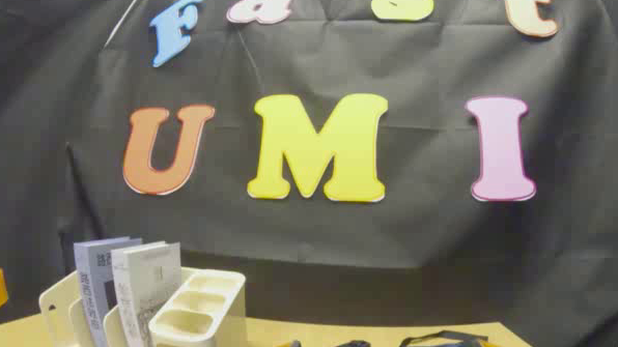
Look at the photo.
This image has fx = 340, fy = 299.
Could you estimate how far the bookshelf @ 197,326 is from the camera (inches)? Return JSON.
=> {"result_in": 17.3}
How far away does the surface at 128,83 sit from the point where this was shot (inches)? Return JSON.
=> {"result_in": 38.7}
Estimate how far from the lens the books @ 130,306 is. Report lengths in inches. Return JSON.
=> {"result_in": 15.7}
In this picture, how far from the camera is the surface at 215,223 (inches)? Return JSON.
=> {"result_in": 33.6}
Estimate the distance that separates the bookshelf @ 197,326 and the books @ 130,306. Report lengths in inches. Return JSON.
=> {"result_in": 4.4}
